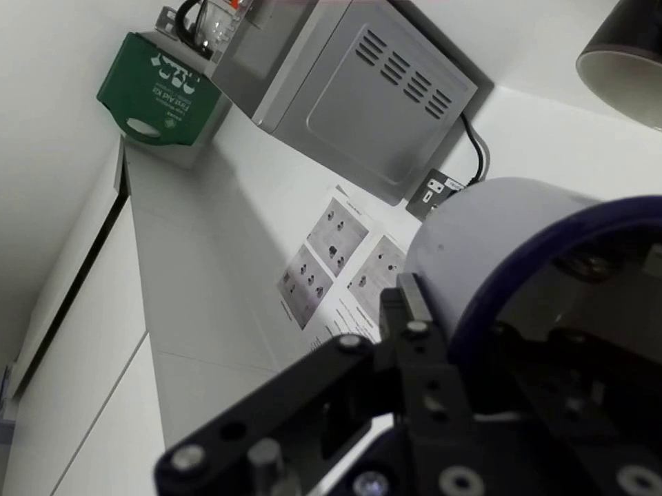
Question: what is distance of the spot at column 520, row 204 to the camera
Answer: Approx. 13.9 cm

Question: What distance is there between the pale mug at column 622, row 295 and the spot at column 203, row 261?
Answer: Approx. 92.4 cm

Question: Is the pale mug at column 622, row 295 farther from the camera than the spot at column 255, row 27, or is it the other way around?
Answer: The spot at column 255, row 27

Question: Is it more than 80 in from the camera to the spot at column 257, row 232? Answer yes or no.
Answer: No

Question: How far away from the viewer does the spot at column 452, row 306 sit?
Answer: Approx. 13.5 cm

